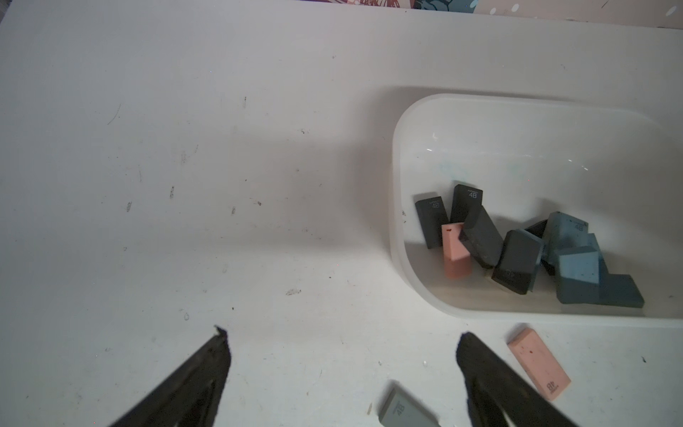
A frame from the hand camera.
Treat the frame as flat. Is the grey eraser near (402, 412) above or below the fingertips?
In the frame, the grey eraser near (402, 412) is below the fingertips.
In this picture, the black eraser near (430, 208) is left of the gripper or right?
Right, as far as I can tell.
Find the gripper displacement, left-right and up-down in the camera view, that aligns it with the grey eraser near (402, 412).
Approximately 4.8 cm right and 12.9 cm down.
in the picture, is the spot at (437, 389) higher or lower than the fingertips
In the picture, the spot at (437, 389) appears lower than the fingertips.
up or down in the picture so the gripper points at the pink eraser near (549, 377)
Needs to go down.
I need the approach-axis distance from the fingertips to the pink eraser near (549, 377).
About 5.5 cm.
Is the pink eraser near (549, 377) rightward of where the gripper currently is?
Yes.
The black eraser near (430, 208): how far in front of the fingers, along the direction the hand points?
It's 14.2 cm.
